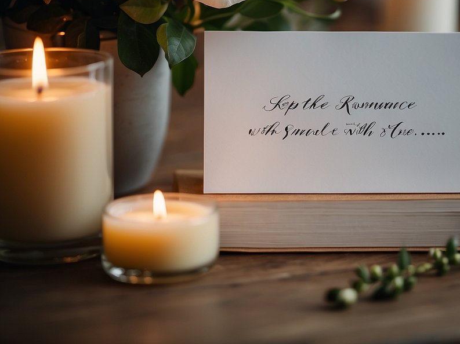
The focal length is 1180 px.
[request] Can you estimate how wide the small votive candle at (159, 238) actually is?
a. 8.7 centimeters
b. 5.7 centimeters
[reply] b
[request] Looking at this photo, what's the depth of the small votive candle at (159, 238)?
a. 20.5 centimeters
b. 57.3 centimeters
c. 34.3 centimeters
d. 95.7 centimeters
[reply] b
